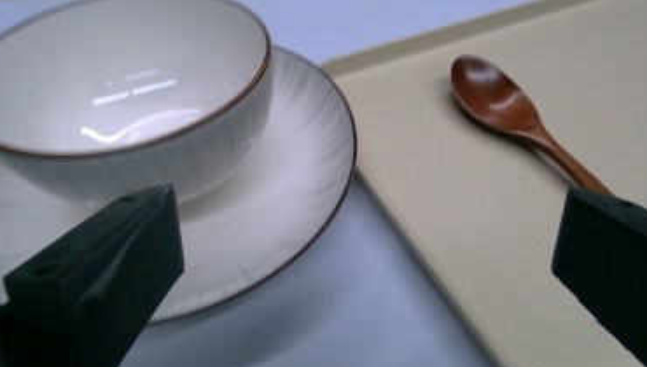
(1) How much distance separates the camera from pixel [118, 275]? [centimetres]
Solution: It's 6.3 cm away.
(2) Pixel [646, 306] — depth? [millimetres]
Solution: 67 mm from the camera.
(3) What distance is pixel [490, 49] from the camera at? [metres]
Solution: 0.298 m.
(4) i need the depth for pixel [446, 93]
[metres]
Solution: 0.271 m from the camera.
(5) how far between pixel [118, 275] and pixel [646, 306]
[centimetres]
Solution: The distance is about 9.3 cm.
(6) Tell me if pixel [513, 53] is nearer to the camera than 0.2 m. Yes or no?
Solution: no
